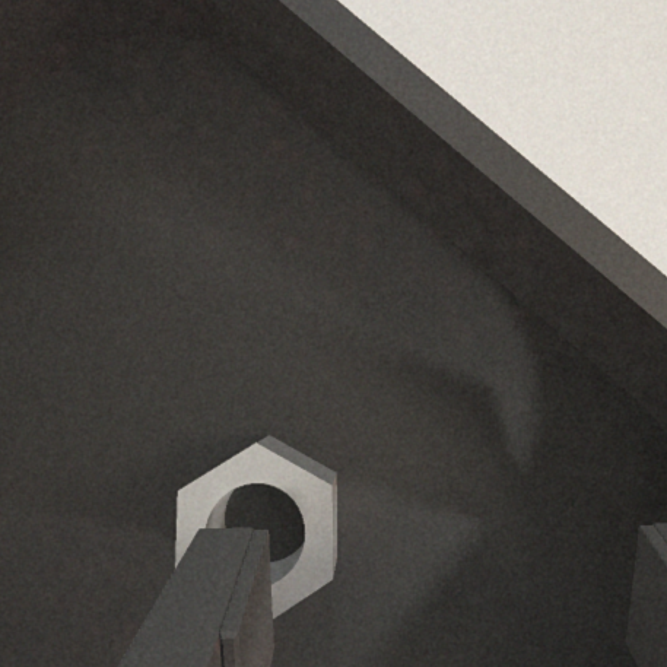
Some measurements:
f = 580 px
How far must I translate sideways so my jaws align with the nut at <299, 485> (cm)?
Left: 2.4 cm
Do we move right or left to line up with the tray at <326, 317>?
Left
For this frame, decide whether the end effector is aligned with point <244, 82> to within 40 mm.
No
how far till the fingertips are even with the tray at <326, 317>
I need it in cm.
Roughly 3.8 cm
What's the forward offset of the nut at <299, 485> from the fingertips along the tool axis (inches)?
Roughly 0.6 in
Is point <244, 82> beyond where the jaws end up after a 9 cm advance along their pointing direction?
No
